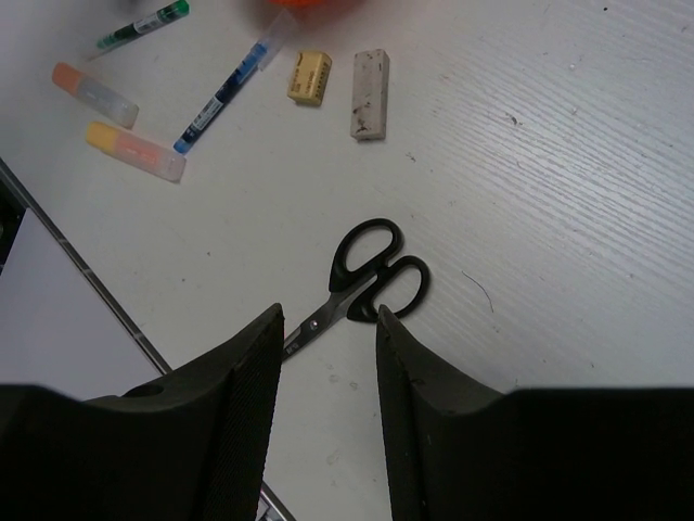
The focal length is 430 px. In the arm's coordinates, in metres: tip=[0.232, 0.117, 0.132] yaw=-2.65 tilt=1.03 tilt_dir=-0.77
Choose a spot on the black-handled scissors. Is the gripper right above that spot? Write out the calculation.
Black-handled scissors: pixel (345, 282)
Spot straight below the gripper: (426, 306)
Gap right in the image: about -0.052 m
Gap up in the image: about 0.015 m
Image right, in the arm's axes = (cos(yaw), sin(yaw)) = (cos(-2.65), sin(-2.65)) = (-0.882, -0.472)
Image up, in the arm's axes = (-sin(yaw), cos(yaw)) = (0.472, -0.882)
Move = gap right * image right + gap up * image up = -0.052 * (-0.882, -0.472) + 0.015 * (0.472, -0.882) = (0.053, 0.011) m
New position = tip + move = (0.232, 0.117) + (0.053, 0.011) = (0.285, 0.128) m
Length of the move = sqrt(0.053^2 + 0.011^2) = 0.054 m
Lined up (within 0.02 m)? 0.054 >= 0.02, so no
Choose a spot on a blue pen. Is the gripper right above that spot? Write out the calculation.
Blue pen: pixel (280, 29)
Spot straight below the gripper: (426, 306)
Gap right in the image: about -0.105 m
Gap up in the image: about 0.199 m
Image right, in the arm's axes = (cos(yaw), sin(yaw)) = (cos(-2.65), sin(-2.65)) = (-0.882, -0.472)
Image up, in the arm's axes = (-sin(yaw), cos(yaw)) = (0.472, -0.882)
Move = gap right * image right + gap up * image up = -0.105 * (-0.882, -0.472) + 0.199 * (0.472, -0.882) = (0.187, -0.126) m
New position = tip + move = (0.232, 0.117) + (0.187, -0.126) = (0.419, -0.009) m
Length of the move = sqrt(0.187^2 + (-0.126)^2) = 0.225 m
Lined up (within 0.02 m)? 0.225 >= 0.02, so no
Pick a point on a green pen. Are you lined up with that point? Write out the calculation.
Green pen: pixel (167, 15)
Spot straight below the gripper: (426, 306)
Gap right in the image: about -0.223 m
Gap up in the image: about 0.245 m
Image right, in the arm's axes = (cos(yaw), sin(yaw)) = (cos(-2.65), sin(-2.65)) = (-0.882, -0.472)
Image up, in the arm's axes = (-sin(yaw), cos(yaw)) = (0.472, -0.882)
Move = gap right * image right + gap up * image up = -0.223 * (-0.882, -0.472) + 0.245 * (0.472, -0.882) = (0.312, -0.111) m
New position = tip + move = (0.232, 0.117) + (0.312, -0.111) = (0.544, 0.006) m
Length of the move = sqrt(0.312^2 + (-0.111)^2) = 0.331 m
Lined up (within 0.02 m)? 0.331 >= 0.02, so no
